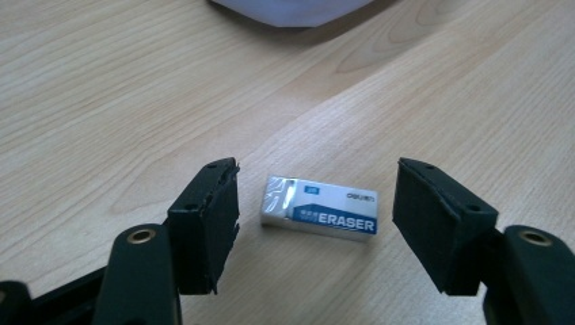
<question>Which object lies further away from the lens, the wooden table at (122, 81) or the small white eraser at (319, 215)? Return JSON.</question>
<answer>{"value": "wooden table"}</answer>
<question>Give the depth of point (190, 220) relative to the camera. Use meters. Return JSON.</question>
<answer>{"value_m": 0.065}</answer>
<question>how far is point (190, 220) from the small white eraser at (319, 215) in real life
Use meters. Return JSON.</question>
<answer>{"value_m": 0.056}</answer>
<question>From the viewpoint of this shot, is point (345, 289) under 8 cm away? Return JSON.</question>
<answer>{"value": false}</answer>
